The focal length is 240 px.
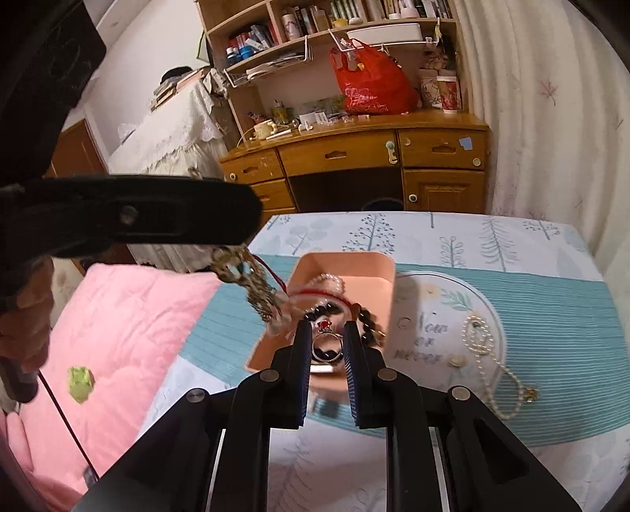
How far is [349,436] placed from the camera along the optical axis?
7.49 inches

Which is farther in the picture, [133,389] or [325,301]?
[133,389]

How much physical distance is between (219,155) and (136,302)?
0.888m

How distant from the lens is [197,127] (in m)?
1.006

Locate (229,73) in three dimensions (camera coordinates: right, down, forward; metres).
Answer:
(-0.500, -1.031, 0.873)

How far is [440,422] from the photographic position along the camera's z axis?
6.0 centimetres

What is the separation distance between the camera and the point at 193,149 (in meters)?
1.039

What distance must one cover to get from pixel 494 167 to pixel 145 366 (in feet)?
4.131

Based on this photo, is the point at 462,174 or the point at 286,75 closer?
the point at 462,174

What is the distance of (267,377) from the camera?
74mm

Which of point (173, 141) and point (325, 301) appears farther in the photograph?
point (173, 141)

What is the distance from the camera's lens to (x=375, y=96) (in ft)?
2.568

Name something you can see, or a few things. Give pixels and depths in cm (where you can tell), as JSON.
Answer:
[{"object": "pearl necklace", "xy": [484, 355]}, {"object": "pearl bracelet", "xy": [329, 277]}, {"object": "pink quilt", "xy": [126, 315], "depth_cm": 65.7}, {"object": "silver ring", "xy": [326, 342]}, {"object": "black bead bracelet", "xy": [366, 315]}, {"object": "small earring", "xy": [457, 360], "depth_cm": 21.4}]

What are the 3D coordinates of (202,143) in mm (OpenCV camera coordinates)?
(-669, -692, 1068)

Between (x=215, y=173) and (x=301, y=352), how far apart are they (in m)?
1.331

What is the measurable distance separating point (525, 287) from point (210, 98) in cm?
146.1

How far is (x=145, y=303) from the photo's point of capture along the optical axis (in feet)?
2.197

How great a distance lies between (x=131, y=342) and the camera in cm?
55.2
